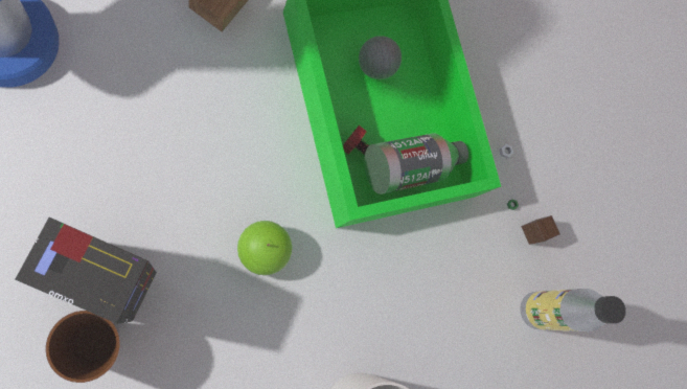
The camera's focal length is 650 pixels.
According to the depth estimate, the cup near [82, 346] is 73 centimetres from the camera.
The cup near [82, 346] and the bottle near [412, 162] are 44 centimetres apart.
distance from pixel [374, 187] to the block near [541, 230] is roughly 23 centimetres
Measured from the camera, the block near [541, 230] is 85 centimetres away.
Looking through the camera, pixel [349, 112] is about 86 centimetres away.
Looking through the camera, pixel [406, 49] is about 89 centimetres away.
